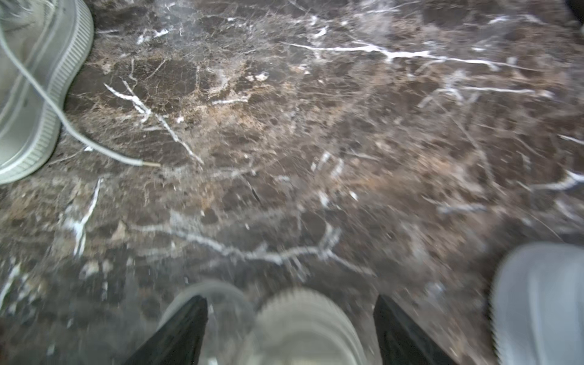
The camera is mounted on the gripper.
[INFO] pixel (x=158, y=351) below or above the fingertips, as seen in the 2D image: below
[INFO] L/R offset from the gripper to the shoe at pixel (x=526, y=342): 17.2 centimetres right
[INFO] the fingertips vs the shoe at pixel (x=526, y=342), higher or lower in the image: higher
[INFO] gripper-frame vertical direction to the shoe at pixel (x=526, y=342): down
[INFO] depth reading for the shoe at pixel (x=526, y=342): 14.8 centimetres
